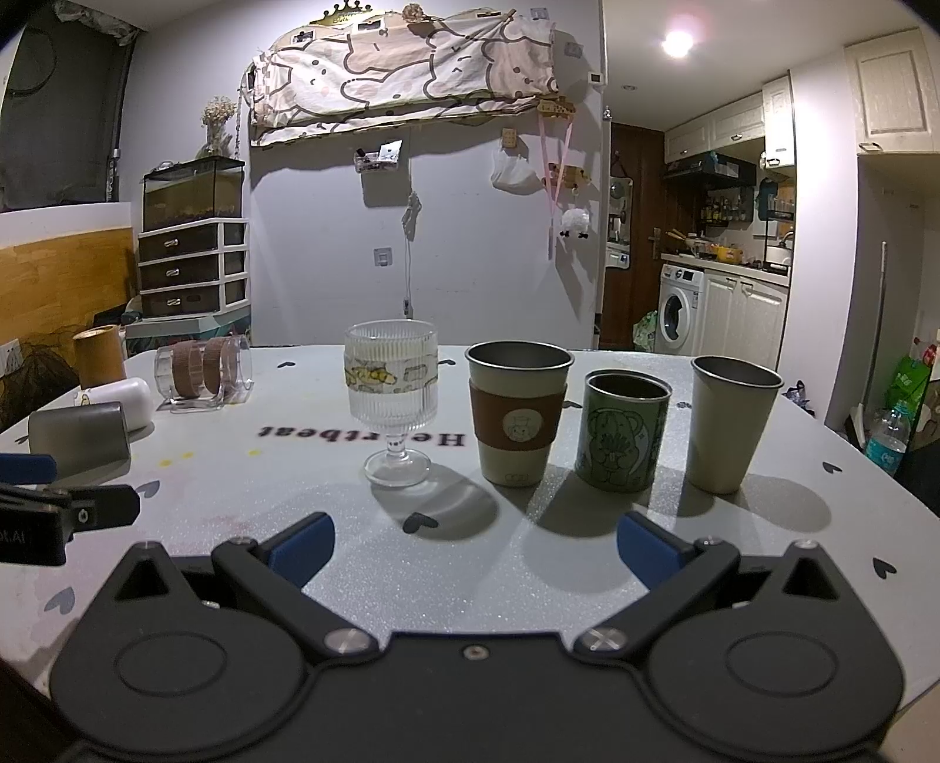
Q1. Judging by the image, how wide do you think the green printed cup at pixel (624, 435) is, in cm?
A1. 7

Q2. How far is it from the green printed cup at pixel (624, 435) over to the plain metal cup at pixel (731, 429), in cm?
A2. 9

